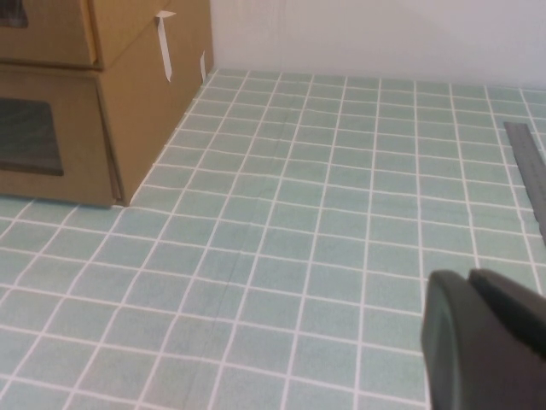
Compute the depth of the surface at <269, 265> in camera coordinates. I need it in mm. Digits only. 460
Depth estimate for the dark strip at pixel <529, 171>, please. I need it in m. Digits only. 0.577
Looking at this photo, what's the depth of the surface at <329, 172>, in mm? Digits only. 575
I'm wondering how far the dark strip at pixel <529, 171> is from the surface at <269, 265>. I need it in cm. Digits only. 32.6
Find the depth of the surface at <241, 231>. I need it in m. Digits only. 0.495
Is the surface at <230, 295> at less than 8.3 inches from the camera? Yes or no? no
